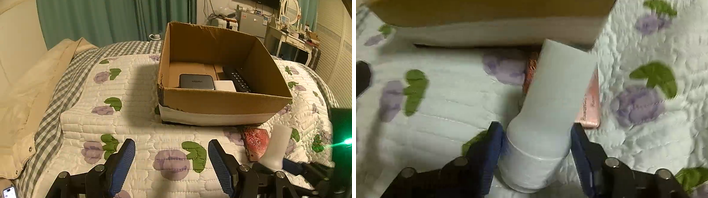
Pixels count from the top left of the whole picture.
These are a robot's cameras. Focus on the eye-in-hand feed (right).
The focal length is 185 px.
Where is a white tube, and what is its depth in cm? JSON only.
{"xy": [551, 104], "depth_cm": 10.2}
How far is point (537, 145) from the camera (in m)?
0.100
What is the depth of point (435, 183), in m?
0.062
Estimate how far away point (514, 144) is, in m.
0.103
